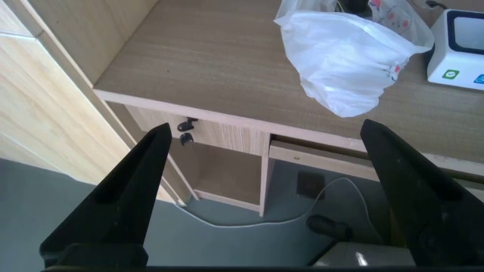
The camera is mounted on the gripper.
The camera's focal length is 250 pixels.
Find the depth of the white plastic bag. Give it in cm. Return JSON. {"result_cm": 33.3}
